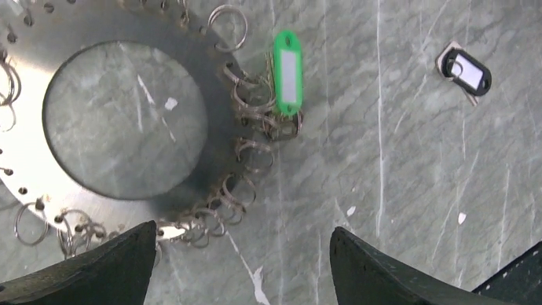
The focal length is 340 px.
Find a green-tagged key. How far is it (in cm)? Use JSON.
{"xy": [287, 55], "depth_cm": 20.1}
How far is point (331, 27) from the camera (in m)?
0.213
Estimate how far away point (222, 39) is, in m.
0.194
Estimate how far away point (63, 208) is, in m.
0.187
